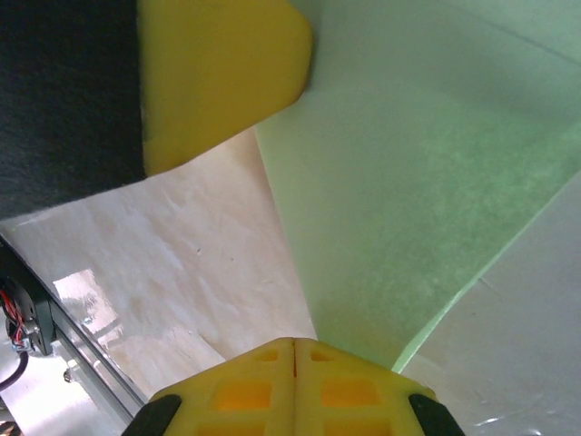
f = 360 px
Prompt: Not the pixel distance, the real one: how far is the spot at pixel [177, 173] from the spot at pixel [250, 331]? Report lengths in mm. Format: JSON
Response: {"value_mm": 57}

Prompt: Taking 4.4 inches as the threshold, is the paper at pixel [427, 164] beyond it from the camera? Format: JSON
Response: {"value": false}

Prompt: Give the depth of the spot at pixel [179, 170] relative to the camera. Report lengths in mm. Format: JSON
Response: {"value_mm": 115}

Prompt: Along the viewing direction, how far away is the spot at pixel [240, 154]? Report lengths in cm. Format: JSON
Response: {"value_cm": 9.6}

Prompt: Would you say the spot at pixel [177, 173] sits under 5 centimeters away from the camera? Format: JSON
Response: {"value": false}

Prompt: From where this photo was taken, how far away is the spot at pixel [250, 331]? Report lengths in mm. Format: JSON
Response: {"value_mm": 117}

